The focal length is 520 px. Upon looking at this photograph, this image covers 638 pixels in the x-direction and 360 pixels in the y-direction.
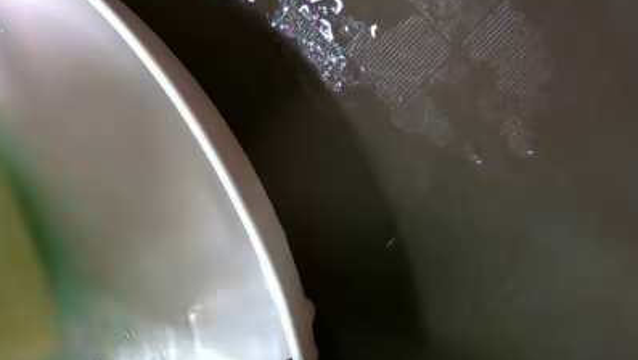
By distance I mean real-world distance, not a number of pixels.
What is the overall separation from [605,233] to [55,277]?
0.11 meters

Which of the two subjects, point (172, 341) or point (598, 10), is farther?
point (172, 341)

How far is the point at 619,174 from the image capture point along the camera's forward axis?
2.93 inches

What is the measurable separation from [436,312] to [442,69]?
4.1 centimetres

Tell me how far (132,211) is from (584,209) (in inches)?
3.30

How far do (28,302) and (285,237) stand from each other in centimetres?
5.9

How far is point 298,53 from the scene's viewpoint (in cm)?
8.8

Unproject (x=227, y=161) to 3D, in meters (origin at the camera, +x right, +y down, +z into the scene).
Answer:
(-0.016, -0.003, 0.092)

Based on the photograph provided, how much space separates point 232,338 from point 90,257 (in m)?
0.04

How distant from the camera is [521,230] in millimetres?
81

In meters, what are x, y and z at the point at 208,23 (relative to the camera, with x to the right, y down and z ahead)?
(-0.020, -0.028, 0.093)

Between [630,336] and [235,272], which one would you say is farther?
[235,272]

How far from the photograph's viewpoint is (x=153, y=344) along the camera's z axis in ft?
0.37

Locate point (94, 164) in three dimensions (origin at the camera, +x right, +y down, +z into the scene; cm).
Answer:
(-4.7, -0.3, 10.8)

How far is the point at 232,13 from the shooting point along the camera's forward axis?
0.298 feet

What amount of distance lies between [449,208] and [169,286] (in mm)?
61

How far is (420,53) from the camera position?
0.265 ft

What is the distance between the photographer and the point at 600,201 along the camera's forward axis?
0.08 metres

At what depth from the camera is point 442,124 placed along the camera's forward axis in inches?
3.23

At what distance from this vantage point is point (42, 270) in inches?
4.45

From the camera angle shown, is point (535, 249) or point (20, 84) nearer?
point (535, 249)
